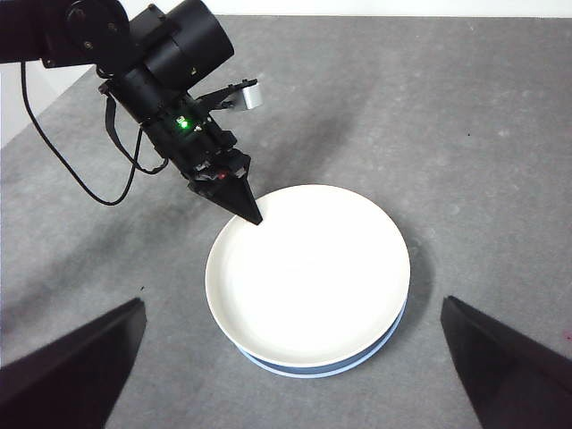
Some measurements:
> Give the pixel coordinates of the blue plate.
x=304, y=366
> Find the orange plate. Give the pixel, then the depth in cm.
I don't see any orange plate in this image.
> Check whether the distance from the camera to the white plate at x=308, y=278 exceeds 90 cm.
no
